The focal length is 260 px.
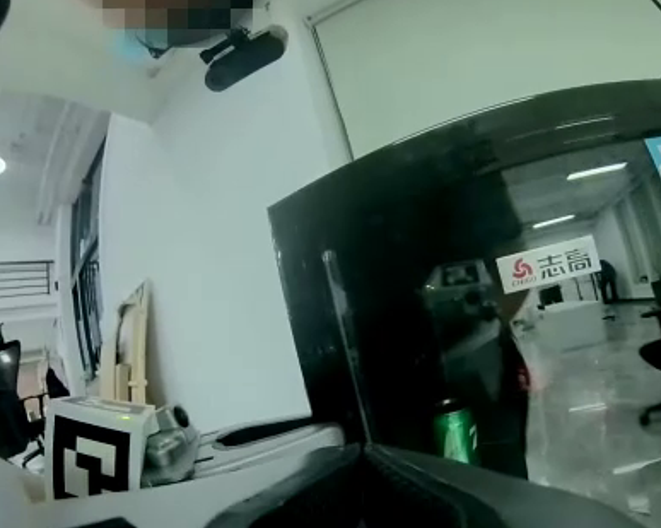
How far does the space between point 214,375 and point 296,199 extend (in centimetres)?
114.3

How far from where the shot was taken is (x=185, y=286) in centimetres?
123.6

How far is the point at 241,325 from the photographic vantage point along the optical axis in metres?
1.009

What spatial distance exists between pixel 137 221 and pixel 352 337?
2011 millimetres

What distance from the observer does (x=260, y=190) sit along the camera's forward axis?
3.405 feet

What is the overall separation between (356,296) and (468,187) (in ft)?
0.349

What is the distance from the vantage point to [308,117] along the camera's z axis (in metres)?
0.946

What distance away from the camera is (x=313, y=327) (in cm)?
19.2

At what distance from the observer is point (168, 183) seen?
1.442 metres

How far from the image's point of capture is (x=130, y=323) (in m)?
1.423

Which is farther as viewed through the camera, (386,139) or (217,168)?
(217,168)

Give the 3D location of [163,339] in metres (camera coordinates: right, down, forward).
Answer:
(-0.965, 0.383, 1.320)

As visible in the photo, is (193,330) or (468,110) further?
(193,330)

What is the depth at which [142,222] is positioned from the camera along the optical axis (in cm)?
158.4

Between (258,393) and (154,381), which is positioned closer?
(258,393)

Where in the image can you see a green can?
[455, 429]

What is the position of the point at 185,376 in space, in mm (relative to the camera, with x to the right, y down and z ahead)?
(-779, 551, 1192)

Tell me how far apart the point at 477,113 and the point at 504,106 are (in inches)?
0.72
